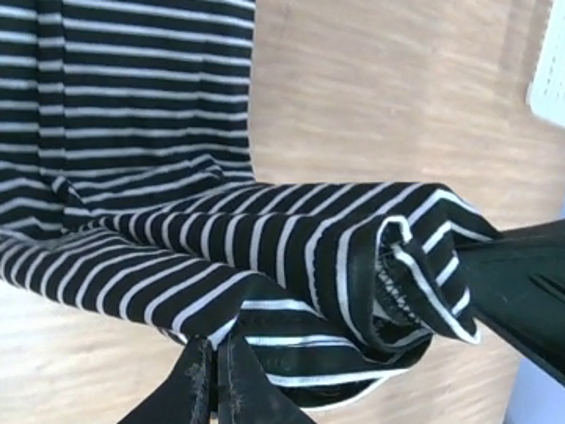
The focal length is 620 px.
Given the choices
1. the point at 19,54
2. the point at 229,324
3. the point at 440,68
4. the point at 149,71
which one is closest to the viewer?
the point at 229,324

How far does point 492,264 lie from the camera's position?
8.50 inches

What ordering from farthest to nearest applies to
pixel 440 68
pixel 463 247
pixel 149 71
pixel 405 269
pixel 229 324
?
pixel 440 68 > pixel 149 71 > pixel 463 247 > pixel 405 269 > pixel 229 324

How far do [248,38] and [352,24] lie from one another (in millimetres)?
102

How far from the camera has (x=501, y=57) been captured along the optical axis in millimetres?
552

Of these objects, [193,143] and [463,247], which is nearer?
[463,247]

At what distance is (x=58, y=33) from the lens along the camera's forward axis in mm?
258

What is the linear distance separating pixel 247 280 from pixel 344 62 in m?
0.274

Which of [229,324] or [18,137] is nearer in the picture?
[229,324]

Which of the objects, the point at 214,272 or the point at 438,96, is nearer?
the point at 214,272

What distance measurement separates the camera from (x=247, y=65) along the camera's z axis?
13.10 inches

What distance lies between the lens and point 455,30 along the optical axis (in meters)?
0.491

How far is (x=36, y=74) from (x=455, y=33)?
34.0cm

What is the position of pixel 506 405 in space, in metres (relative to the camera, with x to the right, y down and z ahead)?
(0.273, 0.238, 0.759)

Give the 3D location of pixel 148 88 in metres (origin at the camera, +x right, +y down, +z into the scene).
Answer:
(-0.065, -0.059, 0.296)

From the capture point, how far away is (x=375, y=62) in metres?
0.432

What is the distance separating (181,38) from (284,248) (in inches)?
6.45

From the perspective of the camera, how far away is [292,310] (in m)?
0.169

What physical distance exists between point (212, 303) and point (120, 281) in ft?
0.127

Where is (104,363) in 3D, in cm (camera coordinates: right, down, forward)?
(-9.7, 8.2, 32.3)

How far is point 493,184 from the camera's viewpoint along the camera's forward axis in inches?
23.46

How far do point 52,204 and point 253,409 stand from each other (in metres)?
0.204

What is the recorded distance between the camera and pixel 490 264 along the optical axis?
0.216 m
